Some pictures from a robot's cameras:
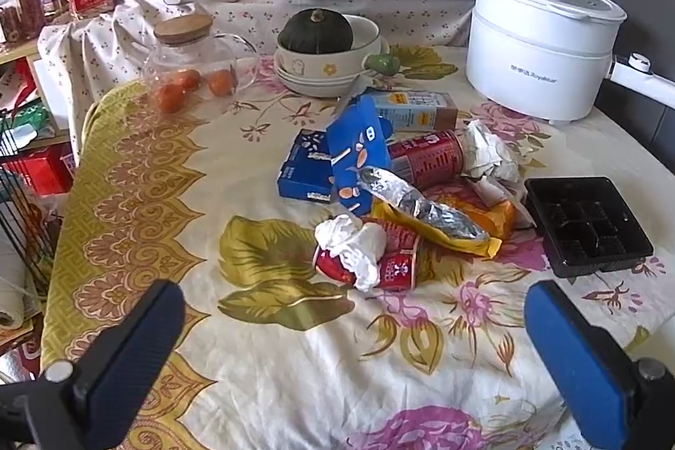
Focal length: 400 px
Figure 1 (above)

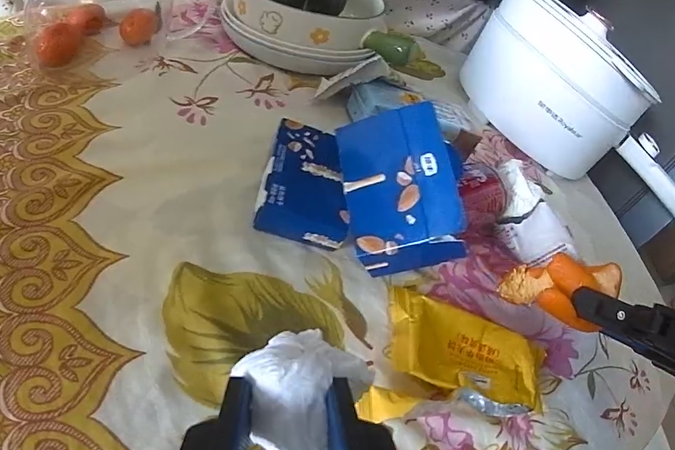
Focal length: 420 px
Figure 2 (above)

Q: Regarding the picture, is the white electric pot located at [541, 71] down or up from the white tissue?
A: up
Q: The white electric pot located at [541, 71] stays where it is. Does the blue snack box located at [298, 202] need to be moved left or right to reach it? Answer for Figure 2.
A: right
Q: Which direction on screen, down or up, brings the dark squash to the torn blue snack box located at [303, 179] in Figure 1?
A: down
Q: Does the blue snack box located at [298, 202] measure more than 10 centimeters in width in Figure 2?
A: No.
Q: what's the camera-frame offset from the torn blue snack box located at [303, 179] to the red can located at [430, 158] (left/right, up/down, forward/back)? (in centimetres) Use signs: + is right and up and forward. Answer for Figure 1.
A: 12.5, 2.1, -0.8
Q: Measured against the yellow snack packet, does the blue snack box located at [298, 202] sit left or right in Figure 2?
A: left
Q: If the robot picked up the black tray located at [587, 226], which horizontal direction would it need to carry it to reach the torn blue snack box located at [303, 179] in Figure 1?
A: left
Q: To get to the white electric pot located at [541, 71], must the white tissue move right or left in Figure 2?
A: right
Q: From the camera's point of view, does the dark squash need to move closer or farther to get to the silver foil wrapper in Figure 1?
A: closer
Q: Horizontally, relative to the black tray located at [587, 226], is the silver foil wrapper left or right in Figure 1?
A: left
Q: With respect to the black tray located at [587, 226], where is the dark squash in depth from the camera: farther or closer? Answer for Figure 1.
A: farther
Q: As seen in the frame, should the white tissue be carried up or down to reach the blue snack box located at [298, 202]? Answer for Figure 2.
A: up
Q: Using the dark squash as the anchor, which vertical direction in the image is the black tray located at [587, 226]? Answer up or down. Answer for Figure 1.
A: down
